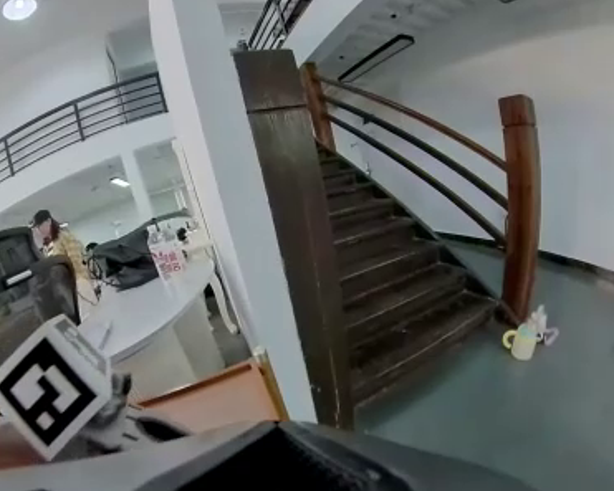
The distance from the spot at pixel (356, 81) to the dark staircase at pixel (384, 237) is 9.0 feet.
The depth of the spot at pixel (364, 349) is 3.8 feet.
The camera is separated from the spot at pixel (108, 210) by 12.3 feet.
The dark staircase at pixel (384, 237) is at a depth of 5.7 feet.
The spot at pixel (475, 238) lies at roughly 8.6 feet from the camera.
